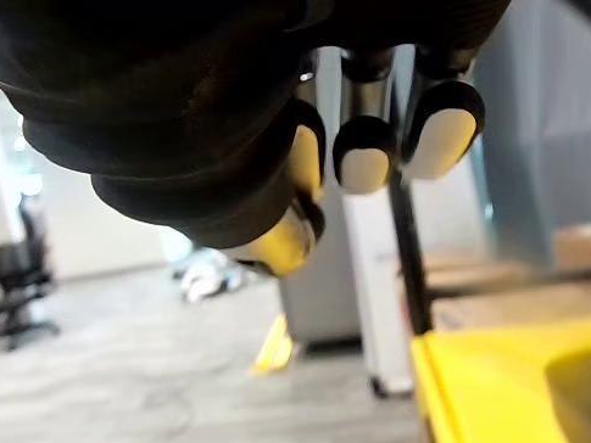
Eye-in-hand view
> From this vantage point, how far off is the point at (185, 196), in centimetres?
About 6.9 cm from the camera.
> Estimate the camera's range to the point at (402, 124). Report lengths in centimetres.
The camera is 10.6 cm from the point at (402, 124).
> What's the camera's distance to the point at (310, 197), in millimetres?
Around 105 mm.
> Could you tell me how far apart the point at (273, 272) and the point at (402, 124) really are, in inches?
Roughly 2.3 in in a straight line.
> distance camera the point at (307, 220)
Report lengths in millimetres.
Approximately 105 mm.
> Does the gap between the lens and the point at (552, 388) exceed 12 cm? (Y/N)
Y
